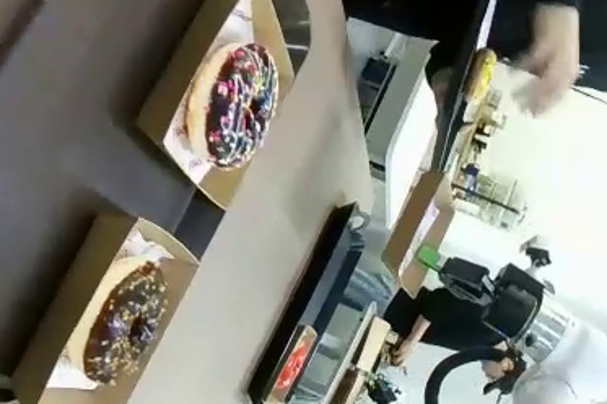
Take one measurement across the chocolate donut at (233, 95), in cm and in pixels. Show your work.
Real size ≈ 8.9 cm
Edge pixels: (212, 161), (251, 42)
Apparent size = √((251 − 212)² + (161 − 42)²) = 125 px
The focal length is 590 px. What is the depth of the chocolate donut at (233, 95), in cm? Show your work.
Distance from the camera = focal length × real size / apparent size = 590 × 8.9 / 125 = 42.0 cm
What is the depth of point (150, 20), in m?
0.335
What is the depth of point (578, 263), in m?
4.532
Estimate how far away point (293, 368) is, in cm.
102.5
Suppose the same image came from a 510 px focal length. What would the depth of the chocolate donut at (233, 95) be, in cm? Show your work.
Distance from the camera = focal length × real size / apparent size = 510 × 8.9 / 125 = 36.3 cm
